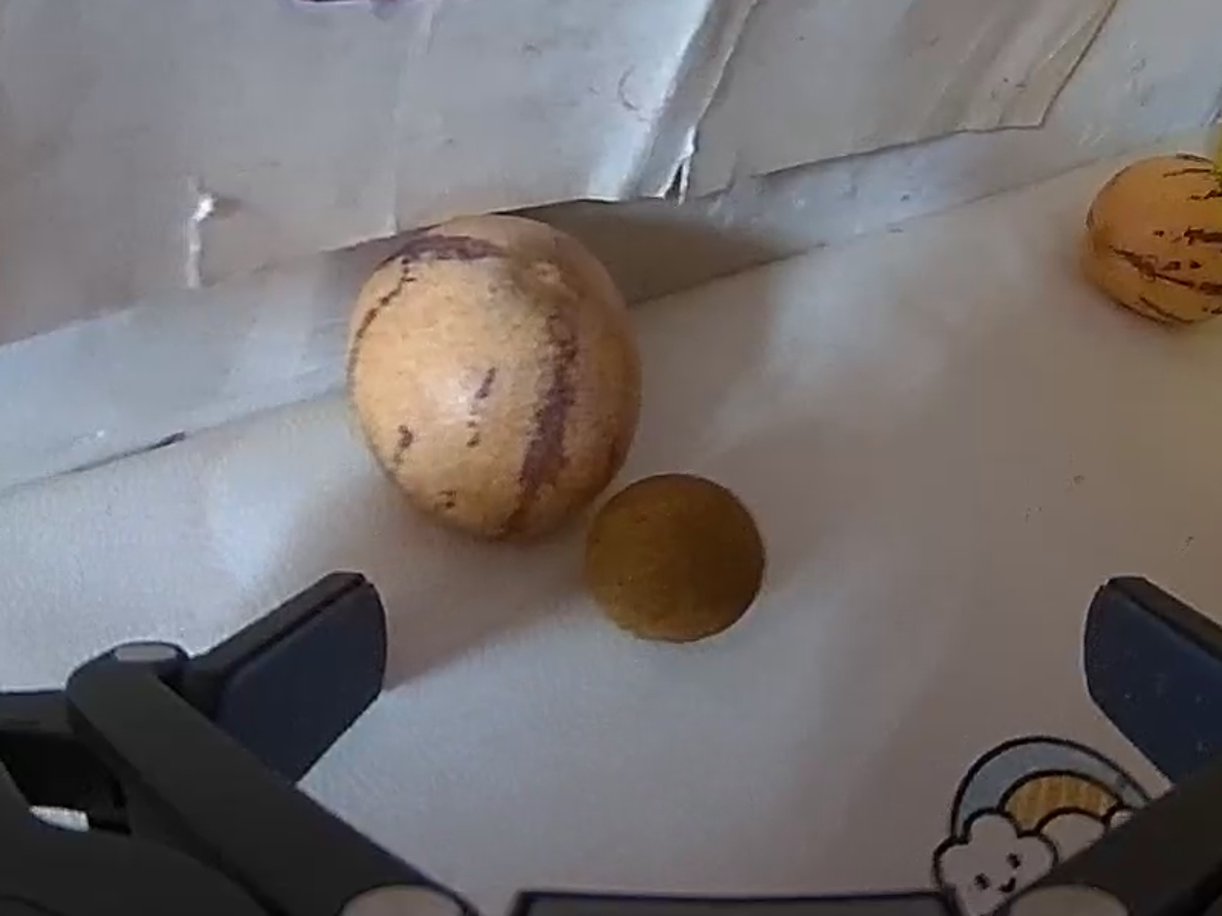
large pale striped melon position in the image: (491, 372)
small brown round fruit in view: Yes.
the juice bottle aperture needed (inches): Juice bottle not visible.
